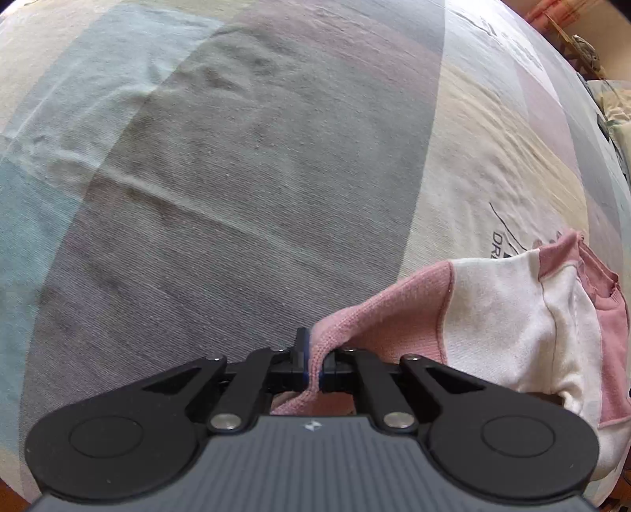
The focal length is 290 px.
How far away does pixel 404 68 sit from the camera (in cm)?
24.9

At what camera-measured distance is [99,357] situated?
143 millimetres

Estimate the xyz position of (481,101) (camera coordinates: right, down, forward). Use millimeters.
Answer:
(207, -204, 278)

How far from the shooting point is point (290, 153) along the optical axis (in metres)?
0.197

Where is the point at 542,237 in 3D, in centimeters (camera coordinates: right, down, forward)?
(26.6, -3.4, 26.7)

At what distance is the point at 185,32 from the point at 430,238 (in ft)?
0.956

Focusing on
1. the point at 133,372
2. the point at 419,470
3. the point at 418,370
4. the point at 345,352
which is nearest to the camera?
the point at 419,470

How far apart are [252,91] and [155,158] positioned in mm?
91

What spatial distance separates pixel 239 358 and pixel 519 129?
41.9 centimetres

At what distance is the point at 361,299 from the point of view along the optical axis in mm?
192

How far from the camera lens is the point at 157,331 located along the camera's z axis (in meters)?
0.157

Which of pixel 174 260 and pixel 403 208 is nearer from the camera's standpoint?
pixel 174 260

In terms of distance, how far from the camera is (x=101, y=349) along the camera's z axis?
0.145 meters

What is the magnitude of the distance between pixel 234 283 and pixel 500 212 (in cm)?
25.2

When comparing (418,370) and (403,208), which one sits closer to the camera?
(418,370)

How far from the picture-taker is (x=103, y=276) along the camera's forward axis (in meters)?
0.152

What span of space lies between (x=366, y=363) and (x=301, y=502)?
0.189 ft

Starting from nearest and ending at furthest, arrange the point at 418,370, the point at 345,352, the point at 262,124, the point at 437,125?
the point at 418,370 < the point at 345,352 < the point at 262,124 < the point at 437,125

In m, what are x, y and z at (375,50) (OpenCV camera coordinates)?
(0.064, -0.225, 0.243)

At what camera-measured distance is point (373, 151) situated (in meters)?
0.215

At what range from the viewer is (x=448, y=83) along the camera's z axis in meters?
0.265

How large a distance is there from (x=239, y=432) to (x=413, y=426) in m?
0.039

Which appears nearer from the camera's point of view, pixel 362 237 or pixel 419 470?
pixel 419 470
